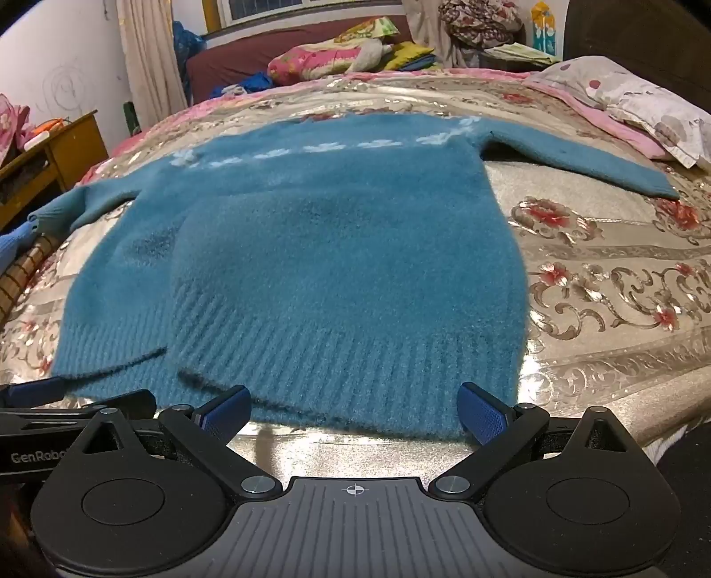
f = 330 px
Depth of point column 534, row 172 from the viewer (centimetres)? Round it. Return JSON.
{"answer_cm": 32}
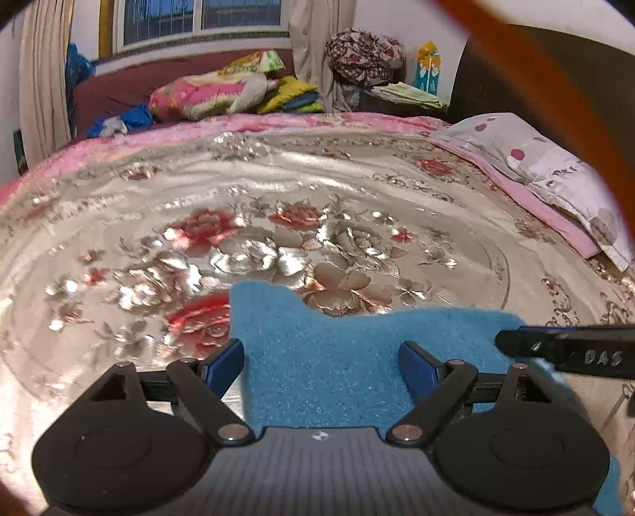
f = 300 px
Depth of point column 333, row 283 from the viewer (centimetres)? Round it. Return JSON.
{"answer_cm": 31}
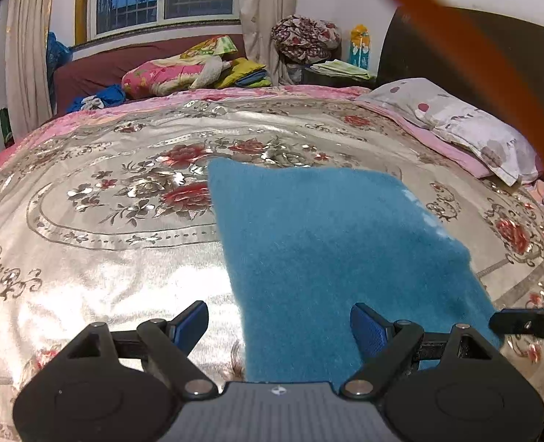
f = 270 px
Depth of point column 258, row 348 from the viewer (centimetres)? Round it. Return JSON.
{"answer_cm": 14}
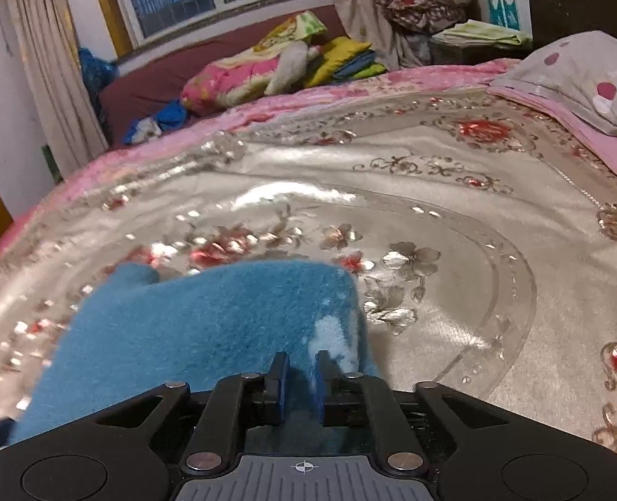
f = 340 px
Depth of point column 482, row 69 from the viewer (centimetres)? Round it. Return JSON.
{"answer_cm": 81}
